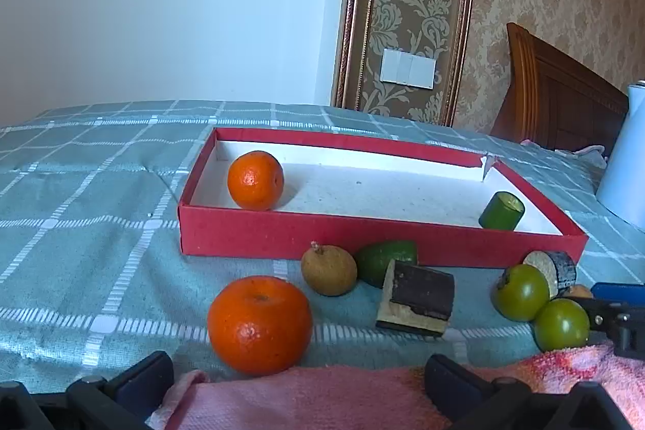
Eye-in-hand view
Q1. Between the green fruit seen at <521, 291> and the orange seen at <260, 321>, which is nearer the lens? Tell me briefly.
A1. The orange is closer.

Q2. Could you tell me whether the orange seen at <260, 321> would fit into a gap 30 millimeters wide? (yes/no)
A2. no

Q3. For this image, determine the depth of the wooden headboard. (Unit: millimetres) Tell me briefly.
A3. It's 1072 millimeters away.

